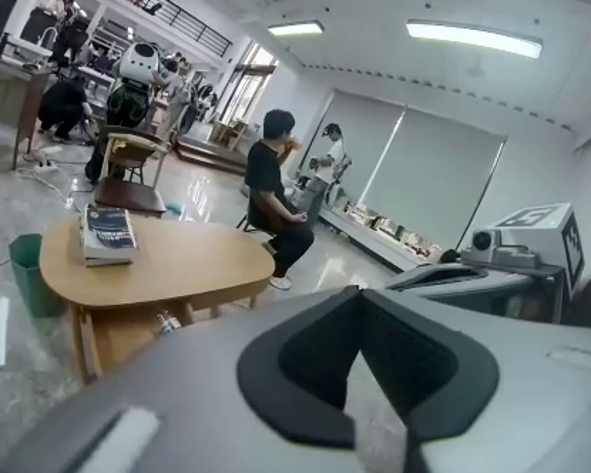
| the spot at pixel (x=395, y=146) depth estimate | 3.16 meters. |
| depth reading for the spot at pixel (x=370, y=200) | 3.55 meters. |
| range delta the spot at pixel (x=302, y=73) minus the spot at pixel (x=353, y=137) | 0.63 meters. |
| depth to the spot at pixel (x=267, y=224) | 1.78 meters. |
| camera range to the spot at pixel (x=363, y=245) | 3.48 meters. |
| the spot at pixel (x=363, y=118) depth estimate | 3.52 meters. |
